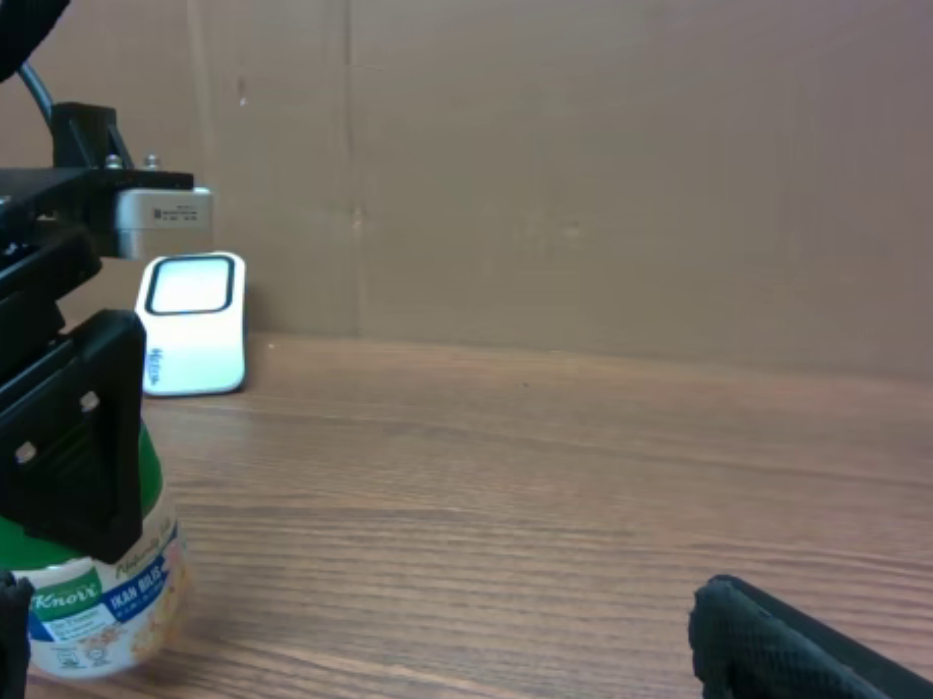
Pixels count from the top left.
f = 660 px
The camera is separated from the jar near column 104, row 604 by 220 mm.
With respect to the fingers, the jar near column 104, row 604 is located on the left.
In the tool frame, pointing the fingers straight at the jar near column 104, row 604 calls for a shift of 92 mm left and 94 mm down.
